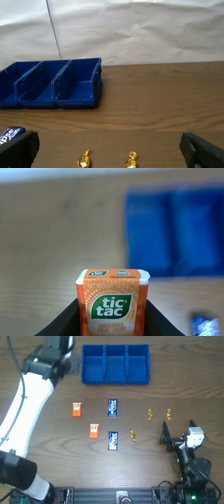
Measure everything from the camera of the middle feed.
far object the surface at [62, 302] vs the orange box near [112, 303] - The surface at [62, 302]
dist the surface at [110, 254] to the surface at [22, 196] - 28.3 cm
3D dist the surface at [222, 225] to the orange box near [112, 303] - 37.5 cm
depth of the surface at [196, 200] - 35.9 cm
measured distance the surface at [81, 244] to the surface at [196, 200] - 29.1 cm
